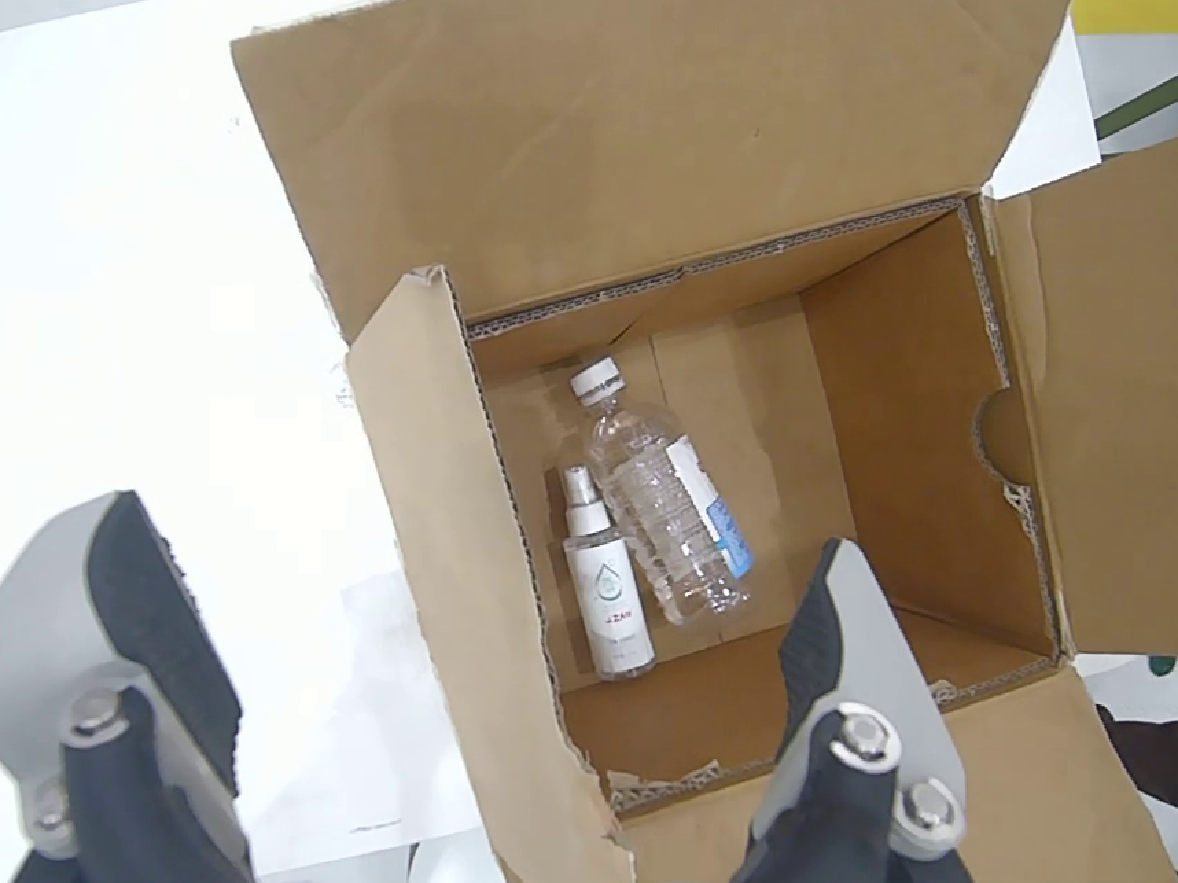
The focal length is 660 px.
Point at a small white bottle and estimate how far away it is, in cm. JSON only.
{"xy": [595, 549], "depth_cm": 41.3}
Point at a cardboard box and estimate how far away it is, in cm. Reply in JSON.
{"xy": [1083, 414], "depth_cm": 29.2}
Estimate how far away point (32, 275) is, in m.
0.415
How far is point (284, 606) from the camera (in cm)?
44.4
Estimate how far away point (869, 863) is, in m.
0.068
